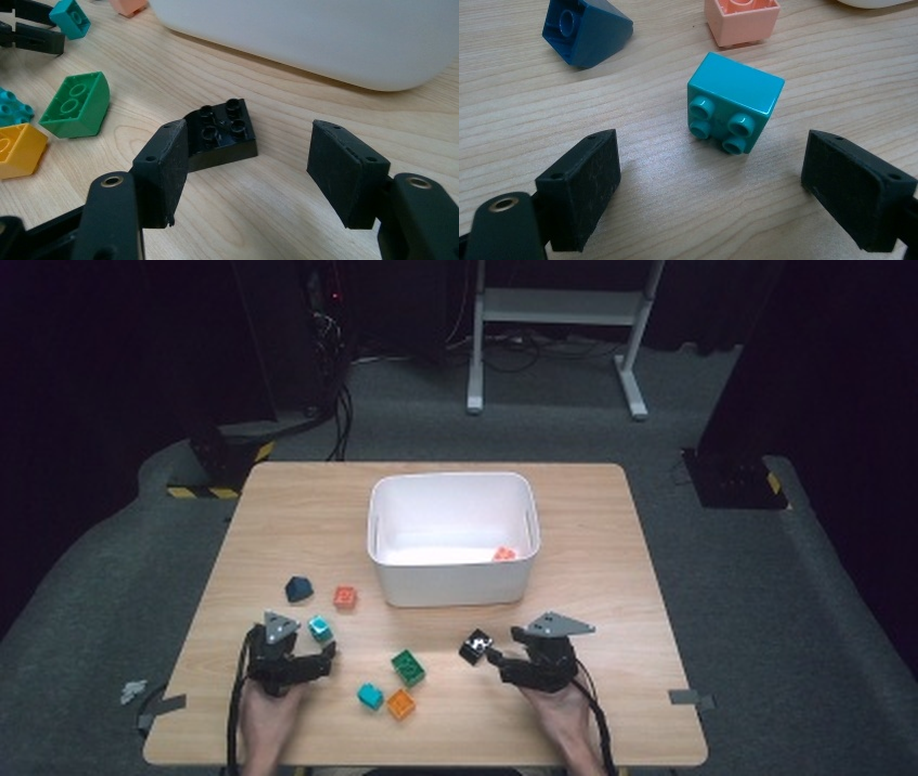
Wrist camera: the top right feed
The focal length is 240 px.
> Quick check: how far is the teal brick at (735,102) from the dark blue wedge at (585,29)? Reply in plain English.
About 3.3 in, straight-line.
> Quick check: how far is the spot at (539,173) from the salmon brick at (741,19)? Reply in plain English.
About 4.8 in, straight-line.
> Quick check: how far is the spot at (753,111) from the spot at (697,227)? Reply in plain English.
About 2.0 in, straight-line.
